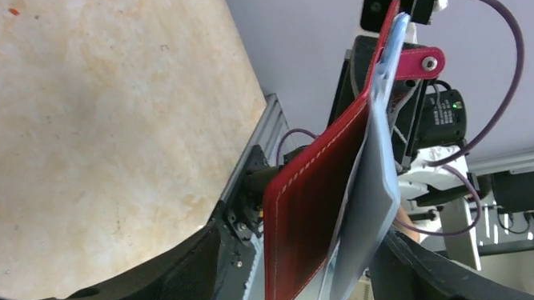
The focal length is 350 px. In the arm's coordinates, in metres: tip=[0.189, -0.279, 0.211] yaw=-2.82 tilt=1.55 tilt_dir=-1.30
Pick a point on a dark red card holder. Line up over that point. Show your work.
Dark red card holder: at (305, 190)
Spot straight below the gripper: (297, 227)
Gap right in the image ≈ -0.032 m (as if seen from straight overhead; perspective puts the point's pixel right of the landing spot)
Gap up in the image ≈ -0.006 m (as if seen from straight overhead; perspective puts the point's pixel above the landing spot)
Image right, in the arm's axes = (cos(yaw), sin(yaw)) = (cos(-2.82), sin(-2.82)) = (-0.949, -0.316)
Image up, in the arm's axes = (-sin(yaw), cos(yaw)) = (0.316, -0.949)
Move = gap right * image right + gap up * image up = -0.032 * (-0.949, -0.316) + (-0.006) * (0.316, -0.949) = (0.028, 0.016) m
New position = tip + move = (0.189, -0.279) + (0.028, 0.016) = (0.217, -0.263) m
Distance to move = sqrt(0.028^2 + 0.016^2) = 0.032 m
Already lined up (within 0.02 m)? 0.032 >= 0.02, so no
